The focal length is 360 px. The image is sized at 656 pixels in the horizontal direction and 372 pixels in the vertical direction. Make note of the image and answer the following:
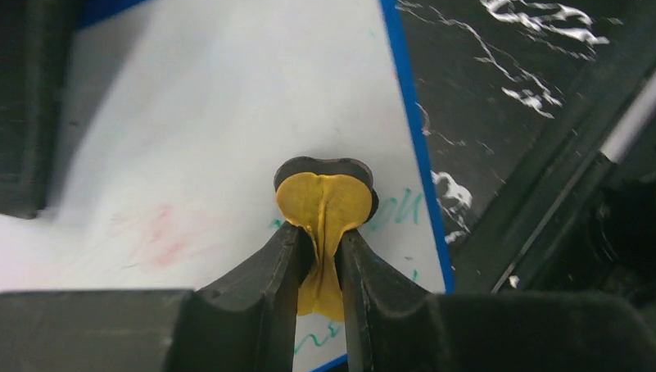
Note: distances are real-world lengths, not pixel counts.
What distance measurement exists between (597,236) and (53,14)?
11.01 inches

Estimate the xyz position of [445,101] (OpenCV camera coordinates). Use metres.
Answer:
(0.086, -0.062, 0.259)

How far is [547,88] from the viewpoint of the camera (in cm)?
25.2

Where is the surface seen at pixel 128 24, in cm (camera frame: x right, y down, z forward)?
(-6.0, -4.9, 10.5)

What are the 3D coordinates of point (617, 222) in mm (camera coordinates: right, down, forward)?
(170, 21, 207)

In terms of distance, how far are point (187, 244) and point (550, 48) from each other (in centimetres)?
28.0

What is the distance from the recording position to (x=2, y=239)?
124 mm

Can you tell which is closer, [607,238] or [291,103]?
[291,103]

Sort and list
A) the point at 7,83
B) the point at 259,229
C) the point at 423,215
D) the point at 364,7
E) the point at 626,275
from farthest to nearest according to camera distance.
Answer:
the point at 626,275 > the point at 423,215 > the point at 259,229 > the point at 364,7 > the point at 7,83

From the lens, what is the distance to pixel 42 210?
11.5cm

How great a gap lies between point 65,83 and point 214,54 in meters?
0.05

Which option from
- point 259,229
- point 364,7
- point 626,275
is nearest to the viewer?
point 364,7

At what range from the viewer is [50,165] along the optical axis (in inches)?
4.37

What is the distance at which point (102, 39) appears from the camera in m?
0.10

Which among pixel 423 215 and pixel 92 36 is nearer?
pixel 92 36

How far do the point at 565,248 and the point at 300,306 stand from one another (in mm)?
182

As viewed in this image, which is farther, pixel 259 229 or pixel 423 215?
pixel 423 215

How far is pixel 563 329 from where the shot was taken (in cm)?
3.2

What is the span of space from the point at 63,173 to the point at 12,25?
0.05 m

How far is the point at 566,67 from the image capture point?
0.26 metres

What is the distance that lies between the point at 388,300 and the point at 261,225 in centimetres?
8.5

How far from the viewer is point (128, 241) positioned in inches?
5.33

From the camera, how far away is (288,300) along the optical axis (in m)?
0.10
